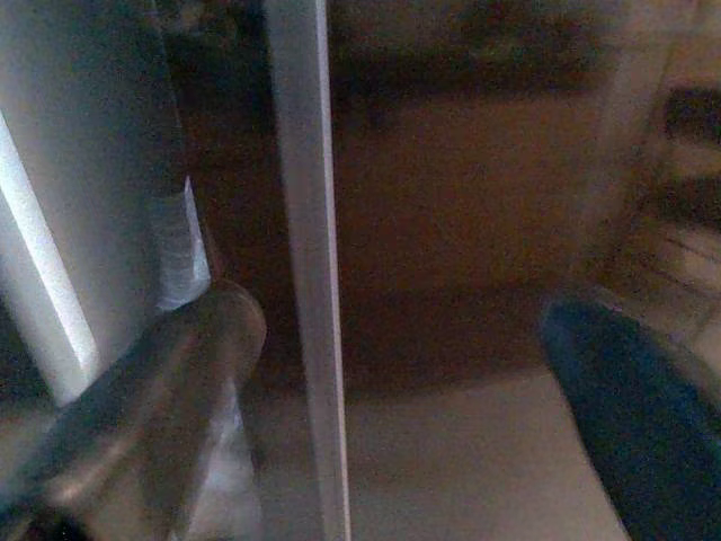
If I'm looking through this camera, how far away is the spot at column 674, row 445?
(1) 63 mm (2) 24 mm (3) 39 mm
1
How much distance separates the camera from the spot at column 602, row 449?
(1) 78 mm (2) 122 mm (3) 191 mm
1
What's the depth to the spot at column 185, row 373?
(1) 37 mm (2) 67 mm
2
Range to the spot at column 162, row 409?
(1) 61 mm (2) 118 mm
1
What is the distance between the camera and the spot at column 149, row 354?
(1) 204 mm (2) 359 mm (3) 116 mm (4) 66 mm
4
